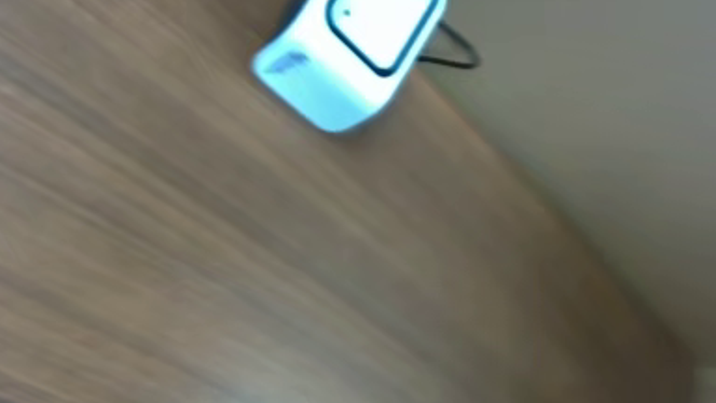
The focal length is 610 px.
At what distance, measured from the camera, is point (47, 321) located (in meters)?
0.313

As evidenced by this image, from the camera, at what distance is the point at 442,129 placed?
575 millimetres

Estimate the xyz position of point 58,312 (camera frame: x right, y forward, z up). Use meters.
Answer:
(-0.166, 0.318, -0.061)

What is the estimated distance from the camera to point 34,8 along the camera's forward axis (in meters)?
0.339

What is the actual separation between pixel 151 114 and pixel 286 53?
0.099 metres

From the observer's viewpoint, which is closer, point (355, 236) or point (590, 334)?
point (355, 236)

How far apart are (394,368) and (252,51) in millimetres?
268

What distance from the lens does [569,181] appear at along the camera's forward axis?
25.84 inches

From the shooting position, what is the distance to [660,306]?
2.609 feet

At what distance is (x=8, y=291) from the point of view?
303 millimetres

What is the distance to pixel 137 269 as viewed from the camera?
1.159ft

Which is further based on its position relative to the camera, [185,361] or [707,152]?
[707,152]

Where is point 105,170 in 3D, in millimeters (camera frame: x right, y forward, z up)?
(-151, 351, 19)

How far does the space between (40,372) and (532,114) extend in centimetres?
47.6

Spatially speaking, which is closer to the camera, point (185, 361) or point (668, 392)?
point (185, 361)

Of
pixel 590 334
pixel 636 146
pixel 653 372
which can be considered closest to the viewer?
pixel 636 146

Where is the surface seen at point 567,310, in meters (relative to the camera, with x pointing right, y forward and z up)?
(0.227, 0.673, -0.120)

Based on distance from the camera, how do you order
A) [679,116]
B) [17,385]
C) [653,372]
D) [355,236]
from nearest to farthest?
[17,385]
[355,236]
[679,116]
[653,372]

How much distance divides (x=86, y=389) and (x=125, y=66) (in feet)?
0.642

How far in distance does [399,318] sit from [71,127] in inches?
11.41

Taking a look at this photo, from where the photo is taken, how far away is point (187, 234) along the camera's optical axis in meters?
0.380

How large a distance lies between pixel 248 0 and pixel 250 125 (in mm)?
94

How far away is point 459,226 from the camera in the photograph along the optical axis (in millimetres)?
568
